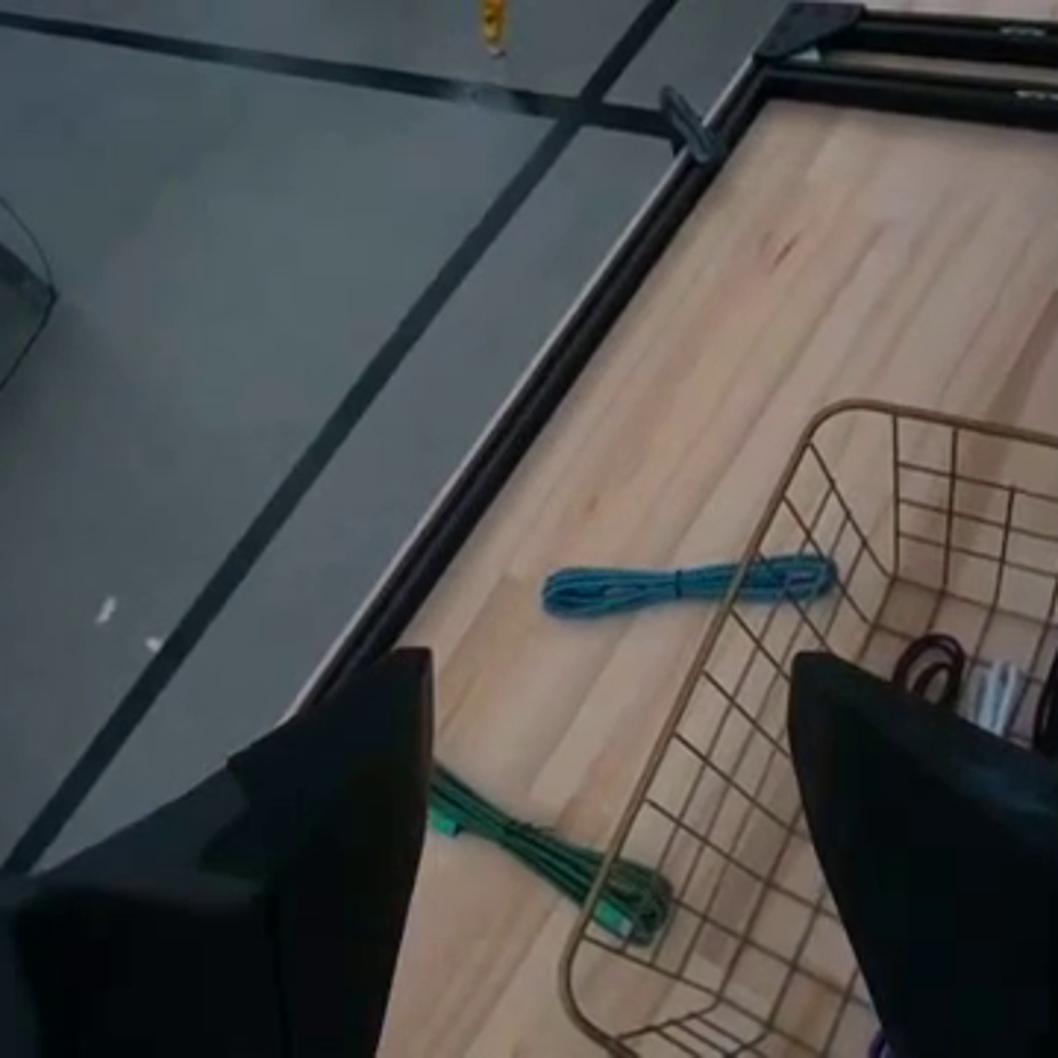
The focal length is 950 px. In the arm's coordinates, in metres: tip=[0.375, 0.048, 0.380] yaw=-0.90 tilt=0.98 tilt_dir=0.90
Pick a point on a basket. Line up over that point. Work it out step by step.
Basket: at (985, 527)
Going straight down, the gripper lands at: (853, 1046)
Offset right in the picture: about 0.112 m
Offset up in the picture: about 0.236 m
Picture right, in the arm's axes = (cos(yaw), sin(yaw)) = (cos(-0.90), sin(-0.90)) = (0.622, -0.783)
Picture up, in the arm's axes = (-sin(yaw), cos(yaw)) = (0.783, 0.622)
Move = offset right * picture right + offset up * picture up = 0.112 * (0.622, -0.783) + 0.236 * (0.783, 0.622) = (0.254, 0.059) m
Goal = tip + move = (0.375, 0.048) + (0.254, 0.059) = (0.629, 0.107) m
Distance to move = sqrt(0.254^2 + 0.059^2) = 0.261 m
Lined up before moving (within 0.02 m)? 0.261 >= 0.02, so no
